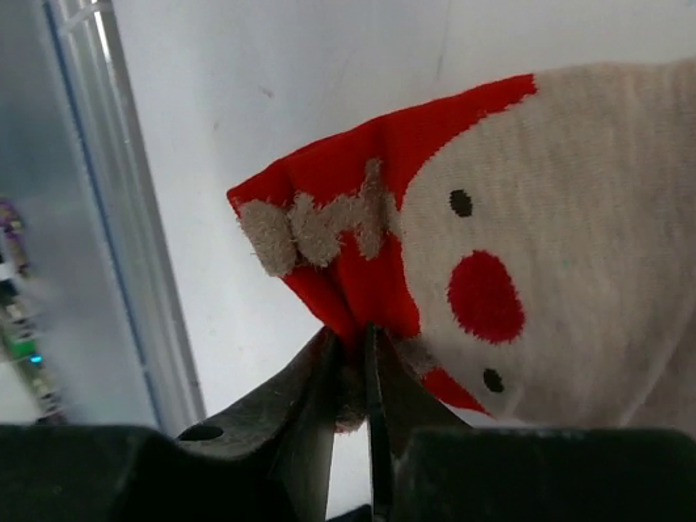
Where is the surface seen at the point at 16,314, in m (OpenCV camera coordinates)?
(-0.490, 0.079, 0.777)

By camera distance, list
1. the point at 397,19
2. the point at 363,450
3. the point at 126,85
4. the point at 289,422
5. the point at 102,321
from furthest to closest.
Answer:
the point at 102,321
the point at 126,85
the point at 363,450
the point at 397,19
the point at 289,422

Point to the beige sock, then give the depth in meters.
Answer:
[597,226], 0.095 meters

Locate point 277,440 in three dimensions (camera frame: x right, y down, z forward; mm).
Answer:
(-10, 25, 72)

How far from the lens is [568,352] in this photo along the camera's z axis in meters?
0.10

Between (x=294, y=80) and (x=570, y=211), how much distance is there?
3.97 inches

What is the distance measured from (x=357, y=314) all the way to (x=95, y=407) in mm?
511

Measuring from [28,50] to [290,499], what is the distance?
0.39 meters

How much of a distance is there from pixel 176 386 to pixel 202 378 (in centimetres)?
4.2

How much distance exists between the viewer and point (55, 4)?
292 millimetres

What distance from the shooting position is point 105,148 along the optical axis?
30.1 cm

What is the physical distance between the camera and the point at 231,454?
0.06 m

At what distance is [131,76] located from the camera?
253mm

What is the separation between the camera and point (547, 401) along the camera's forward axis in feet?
0.37

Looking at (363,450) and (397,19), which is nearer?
(397,19)

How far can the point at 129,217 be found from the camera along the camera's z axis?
0.999 ft

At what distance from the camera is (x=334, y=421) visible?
13.5 cm

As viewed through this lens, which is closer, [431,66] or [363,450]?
[431,66]
